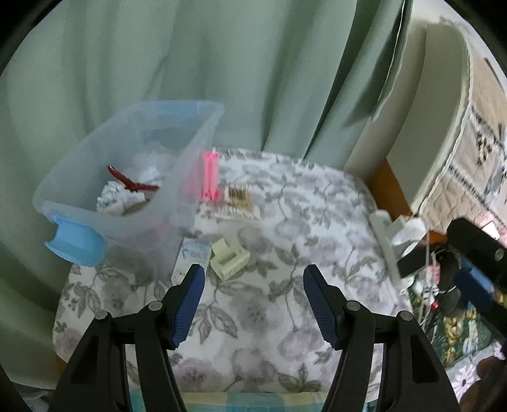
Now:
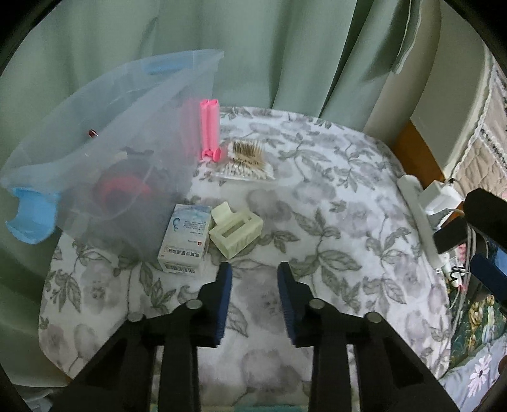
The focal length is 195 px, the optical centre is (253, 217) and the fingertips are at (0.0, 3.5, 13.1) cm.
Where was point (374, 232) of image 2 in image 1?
[340, 262]
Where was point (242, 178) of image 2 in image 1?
[235, 218]
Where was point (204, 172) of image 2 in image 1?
[205, 210]
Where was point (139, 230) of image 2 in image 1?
[153, 255]
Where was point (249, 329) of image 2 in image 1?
[238, 333]
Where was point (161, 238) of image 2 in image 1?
[173, 263]
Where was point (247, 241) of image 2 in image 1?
[238, 268]
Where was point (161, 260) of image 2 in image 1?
[174, 280]
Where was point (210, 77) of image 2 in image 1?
[212, 129]
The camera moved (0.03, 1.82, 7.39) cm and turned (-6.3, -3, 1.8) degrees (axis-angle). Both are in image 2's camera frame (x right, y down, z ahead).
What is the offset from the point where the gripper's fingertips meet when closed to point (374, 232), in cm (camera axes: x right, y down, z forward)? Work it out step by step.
Same point in image 1: (340, 262)
Lens distortion: too large to triangulate
Depth by eye: about 24.4 cm
Right of the camera: about 17.5 cm
Down from the camera: about 2.3 cm
Offset = (right, down, depth) - fingertips = (17.5, 2.3, 24.4) - (0.0, 3.5, 13.1) = (17.5, -1.2, 11.3) cm
Would the fingertips close on that exact spot? no
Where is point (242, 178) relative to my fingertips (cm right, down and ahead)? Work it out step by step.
Same point in image 1: (235, 218)
Lens distortion: small
With the camera's turn undone = (235, 218) rotated by (6.3, 3, -1.8) degrees = (245, 197)
Shift in y = 197 - 178 = 19 px
Pixels from centre = 197 - 217 = -20 px
Depth = (focal length * move down - pixels from centre * move ahead) / shift = (195 * 1.82 - (-20) * 7.39) / 19 = (354.9 - (-147.8)) / 19 = 502.7 / 19 = 26.5 cm
Right of the camera = (x - centre x) * depth / focal length = (242 - 253) * 26.5 / 195 = -1.5 cm
Down from the camera = (y - centre y) * depth / focal length = (178 - 217) * 26.5 / 195 = -5.3 cm
Offset = (right, down, depth) - fingertips = (-1.5, -5.3, 26.5) - (0.0, 3.5, 13.1) = (-1.5, -8.8, 13.4) cm
Would the fingertips close on that exact spot? no
